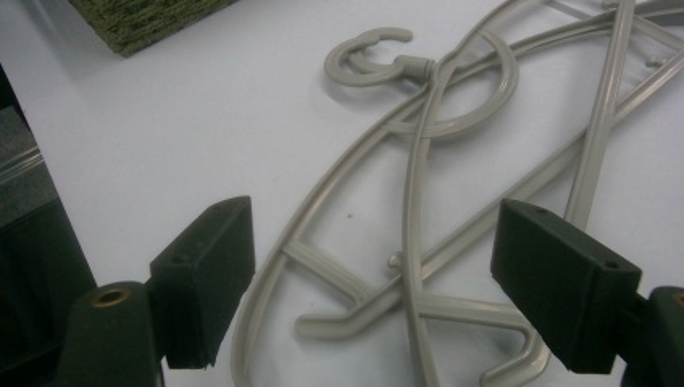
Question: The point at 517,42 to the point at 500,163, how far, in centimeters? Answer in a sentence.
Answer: Taking depth into account, the point at 517,42 and the point at 500,163 are 11.5 cm apart.

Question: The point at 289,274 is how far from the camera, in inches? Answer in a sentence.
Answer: Looking through the camera, the point at 289,274 is about 7.5 in away.

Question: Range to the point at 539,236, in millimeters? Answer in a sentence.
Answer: The camera sees the point at 539,236 at a depth of 81 mm.

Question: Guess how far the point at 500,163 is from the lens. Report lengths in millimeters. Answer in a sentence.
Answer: The point at 500,163 sits 218 mm from the camera.

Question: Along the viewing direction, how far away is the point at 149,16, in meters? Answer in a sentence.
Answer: In this image, the depth of the point at 149,16 is roughly 0.301 m.

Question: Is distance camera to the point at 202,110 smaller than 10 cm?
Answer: No

